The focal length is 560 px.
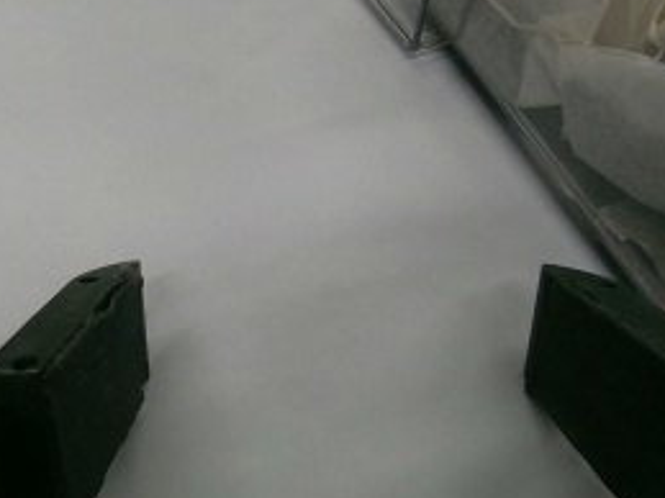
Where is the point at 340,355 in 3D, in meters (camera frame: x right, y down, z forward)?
(0.002, 0.028, 0.145)

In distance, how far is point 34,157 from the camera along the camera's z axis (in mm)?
168

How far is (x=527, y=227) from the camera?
0.548 ft

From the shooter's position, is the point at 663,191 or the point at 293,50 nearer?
the point at 663,191

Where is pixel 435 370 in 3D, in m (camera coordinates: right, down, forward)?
(0.026, 0.031, 0.145)

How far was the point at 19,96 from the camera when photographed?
17.9cm

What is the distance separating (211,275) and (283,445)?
0.05 m

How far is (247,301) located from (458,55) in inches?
4.47

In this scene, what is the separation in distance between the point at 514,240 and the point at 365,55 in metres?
0.08

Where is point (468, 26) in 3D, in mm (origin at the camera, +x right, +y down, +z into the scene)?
(42, -70, 183)

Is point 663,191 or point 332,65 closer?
point 663,191

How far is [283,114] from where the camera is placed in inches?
7.15

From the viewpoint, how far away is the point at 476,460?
0.14 meters

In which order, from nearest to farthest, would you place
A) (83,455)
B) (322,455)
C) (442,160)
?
(83,455) → (322,455) → (442,160)

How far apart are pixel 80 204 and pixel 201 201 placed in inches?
1.43

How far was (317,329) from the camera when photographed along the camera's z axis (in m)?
0.15

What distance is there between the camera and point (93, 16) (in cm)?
19.8

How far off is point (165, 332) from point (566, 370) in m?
0.10

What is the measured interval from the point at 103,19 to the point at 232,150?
7.7cm

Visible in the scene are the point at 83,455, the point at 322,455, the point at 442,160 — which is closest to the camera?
the point at 83,455

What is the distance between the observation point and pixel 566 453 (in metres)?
0.13

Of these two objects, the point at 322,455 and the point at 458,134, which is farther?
the point at 458,134

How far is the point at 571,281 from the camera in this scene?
10.1 cm
